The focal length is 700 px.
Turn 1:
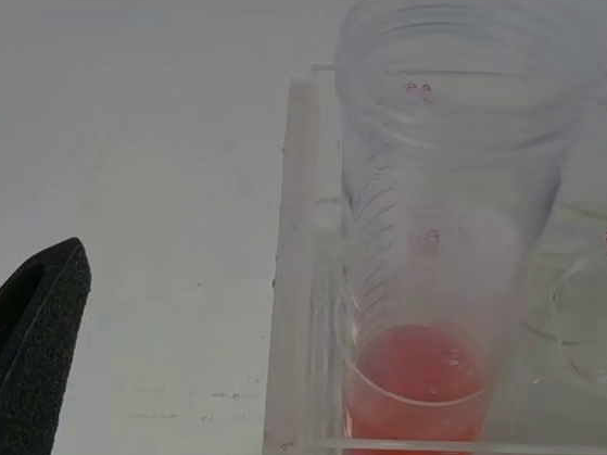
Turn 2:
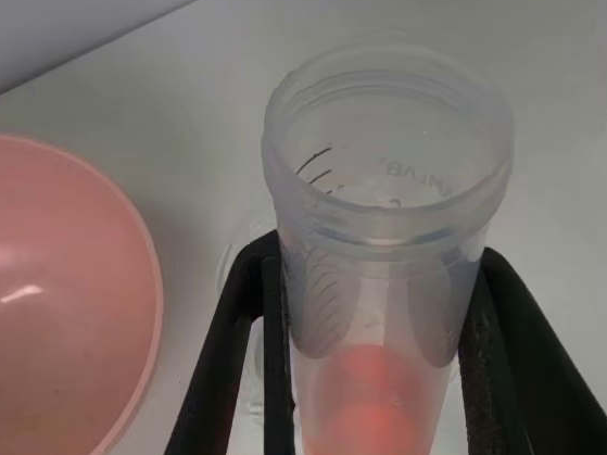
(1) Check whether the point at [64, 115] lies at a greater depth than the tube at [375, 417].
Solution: Yes
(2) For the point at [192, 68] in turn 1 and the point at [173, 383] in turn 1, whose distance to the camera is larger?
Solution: The point at [192, 68] in turn 1
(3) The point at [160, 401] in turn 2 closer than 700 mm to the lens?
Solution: Yes
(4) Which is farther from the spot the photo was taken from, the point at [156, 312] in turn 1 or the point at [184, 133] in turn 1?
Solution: The point at [184, 133] in turn 1
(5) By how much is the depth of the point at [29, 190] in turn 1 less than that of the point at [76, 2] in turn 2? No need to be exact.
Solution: 124 mm
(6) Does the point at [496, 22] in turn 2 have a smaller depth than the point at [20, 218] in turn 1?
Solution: No
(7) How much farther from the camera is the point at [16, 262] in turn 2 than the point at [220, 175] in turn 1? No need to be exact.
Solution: 88 mm
